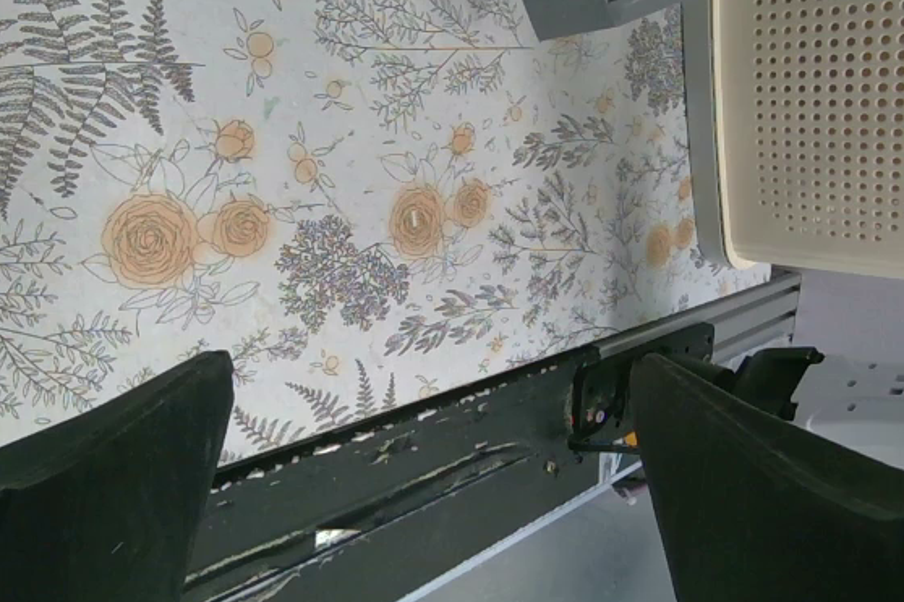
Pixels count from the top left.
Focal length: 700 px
**Question:** How far into the scene is the floral cloth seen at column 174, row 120, counting from the camera? Roughly is fine. Reply in plain English.
**Answer:** Somewhere near 29 centimeters.

**Question:** What lateral offset separates the floral cloth from the gripper's fingertips? Roughly is fine. Reply in plain English.
**Answer:** From here, 11 centimeters left.

